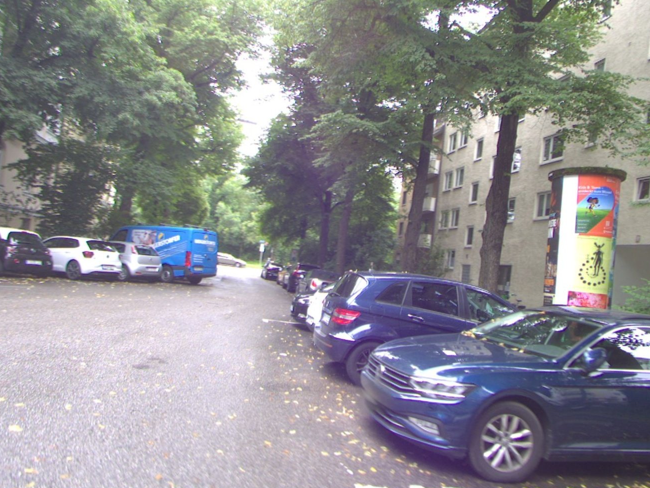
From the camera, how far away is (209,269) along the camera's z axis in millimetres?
20991

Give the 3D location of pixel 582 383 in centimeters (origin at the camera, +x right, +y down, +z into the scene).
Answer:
(214, 112, 406)

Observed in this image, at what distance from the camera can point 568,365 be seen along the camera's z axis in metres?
4.14

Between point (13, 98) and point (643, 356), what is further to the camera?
point (13, 98)

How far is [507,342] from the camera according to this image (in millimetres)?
4823

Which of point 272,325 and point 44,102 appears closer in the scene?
point 272,325

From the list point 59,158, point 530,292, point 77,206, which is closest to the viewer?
point 59,158

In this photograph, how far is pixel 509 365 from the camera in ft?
13.2

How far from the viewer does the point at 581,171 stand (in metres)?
10.3

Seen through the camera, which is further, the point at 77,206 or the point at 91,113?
the point at 77,206

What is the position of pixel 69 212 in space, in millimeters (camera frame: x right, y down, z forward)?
(-10709, -1239, 20815)

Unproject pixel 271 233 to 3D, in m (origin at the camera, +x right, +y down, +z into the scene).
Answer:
(-5.09, -0.95, 46.95)

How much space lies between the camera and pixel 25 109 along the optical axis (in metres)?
15.4

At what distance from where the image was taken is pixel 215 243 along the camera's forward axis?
70.2 feet

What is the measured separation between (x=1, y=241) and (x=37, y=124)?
3.57m

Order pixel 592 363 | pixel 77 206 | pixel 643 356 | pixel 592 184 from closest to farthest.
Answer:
pixel 592 363, pixel 643 356, pixel 592 184, pixel 77 206

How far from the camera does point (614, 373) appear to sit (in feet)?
13.9

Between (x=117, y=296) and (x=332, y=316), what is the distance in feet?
26.8

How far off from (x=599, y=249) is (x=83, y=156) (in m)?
18.7

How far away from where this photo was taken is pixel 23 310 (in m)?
8.61

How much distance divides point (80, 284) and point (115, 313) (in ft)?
19.7

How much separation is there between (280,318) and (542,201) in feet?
58.8

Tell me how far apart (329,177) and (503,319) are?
31051 mm
